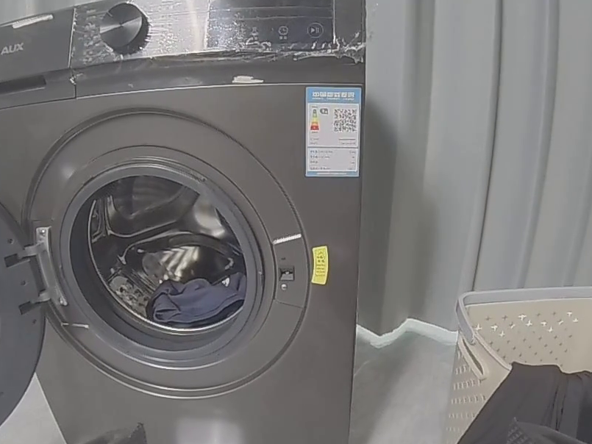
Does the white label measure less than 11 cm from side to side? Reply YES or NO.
YES

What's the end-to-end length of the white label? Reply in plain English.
Maybe 11.0 cm.

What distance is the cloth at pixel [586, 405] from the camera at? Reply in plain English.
Around 46.6 cm.

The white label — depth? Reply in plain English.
The white label sits about 45.0 cm away.

